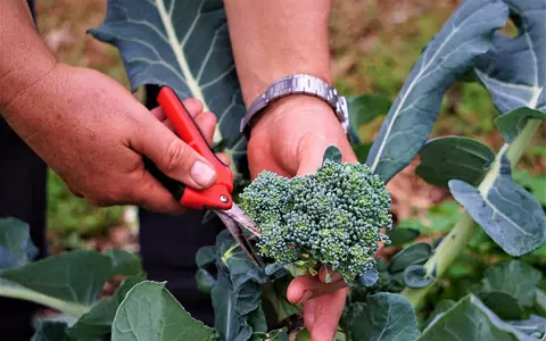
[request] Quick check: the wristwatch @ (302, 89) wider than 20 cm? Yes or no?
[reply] No
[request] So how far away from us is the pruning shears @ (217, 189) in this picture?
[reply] 92.6 cm
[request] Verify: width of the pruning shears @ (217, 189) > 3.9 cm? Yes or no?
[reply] Yes
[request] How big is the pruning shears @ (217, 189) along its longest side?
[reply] 17.2 cm
